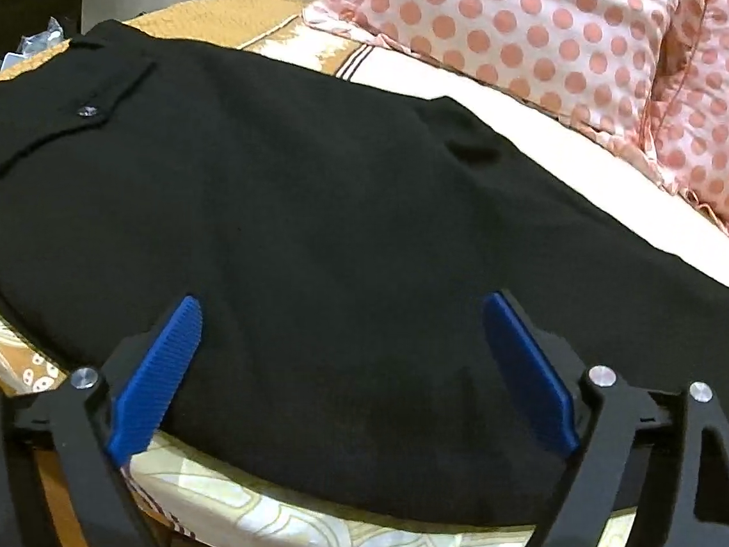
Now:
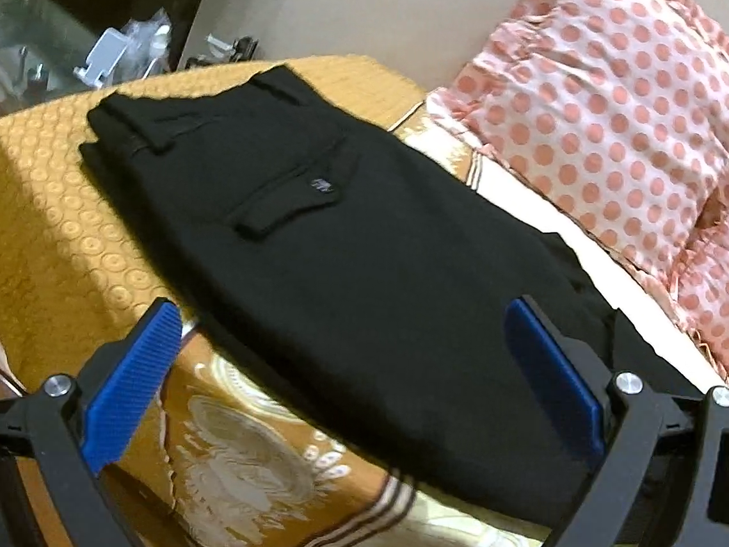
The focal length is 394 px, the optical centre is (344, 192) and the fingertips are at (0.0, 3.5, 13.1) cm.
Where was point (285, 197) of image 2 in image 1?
[34, 132]
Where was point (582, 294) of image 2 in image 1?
[496, 165]
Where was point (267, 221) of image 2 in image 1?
[7, 156]
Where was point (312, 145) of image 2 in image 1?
[103, 79]
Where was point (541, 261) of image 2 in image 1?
[415, 131]
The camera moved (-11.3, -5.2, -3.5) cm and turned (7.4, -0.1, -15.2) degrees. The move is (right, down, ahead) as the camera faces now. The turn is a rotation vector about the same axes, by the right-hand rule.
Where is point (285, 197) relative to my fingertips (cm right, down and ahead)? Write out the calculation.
In image 1: (34, 132)
Lens distortion: too large to triangulate
Estimated depth ~ 18.6 cm
Right of the camera = (x - centre x) * depth / focal length = (285 - 344) * 18.6 / 394 = -2.8 cm
Down from the camera = (y - centre y) * depth / focal length = (197 - 192) * 18.6 / 394 = 0.2 cm
Offset = (right, down, depth) - fingertips = (-2.8, 0.2, 18.6) - (0.0, 3.5, 13.1) = (-2.8, -3.3, 5.5) cm
Is that point where the fingertips would close? no
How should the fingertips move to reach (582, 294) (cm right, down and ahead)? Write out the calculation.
In image 1: (496, 165)
Lens distortion: too large to triangulate
Estimated depth ~ 29.1 cm
Right of the camera ~ 20.9 cm
Down from the camera ~ 8.9 cm
Offset = (right, down, depth) - fingertips = (20.9, 8.9, 29.1) - (0.0, 3.5, 13.1) = (20.9, 5.4, 16.0) cm
Is that point where the fingertips would close? no
